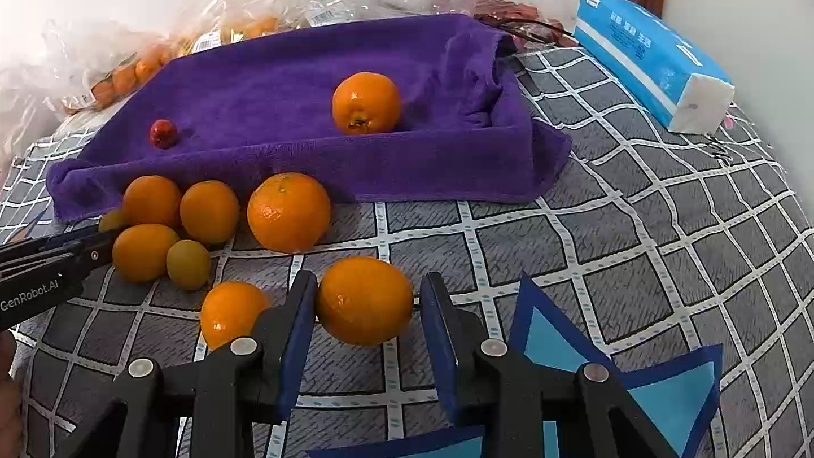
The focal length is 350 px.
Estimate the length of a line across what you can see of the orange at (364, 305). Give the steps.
Real span ≈ 3.0 cm
Edge pixels: (364, 256), (364, 346)
Span in pixels = 346 - 256 = 90 px
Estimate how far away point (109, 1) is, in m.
0.399
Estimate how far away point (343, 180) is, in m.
0.176
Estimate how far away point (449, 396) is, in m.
0.070
